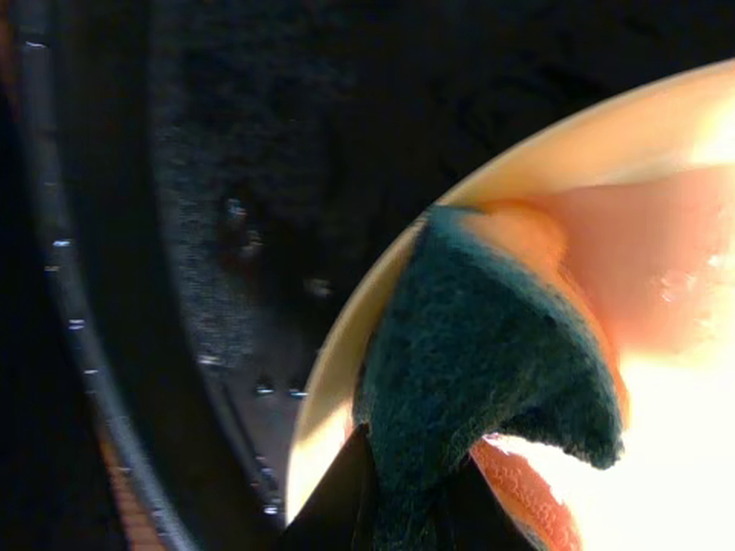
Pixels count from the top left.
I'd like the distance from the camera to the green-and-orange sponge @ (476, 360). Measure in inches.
Around 3.0in
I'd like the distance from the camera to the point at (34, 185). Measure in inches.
Around 4.8in
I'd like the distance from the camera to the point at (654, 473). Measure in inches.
Around 3.8in
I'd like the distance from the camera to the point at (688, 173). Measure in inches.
Around 3.2in
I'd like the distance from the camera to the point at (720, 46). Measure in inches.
Around 2.9in
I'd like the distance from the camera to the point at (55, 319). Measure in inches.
Around 5.1in
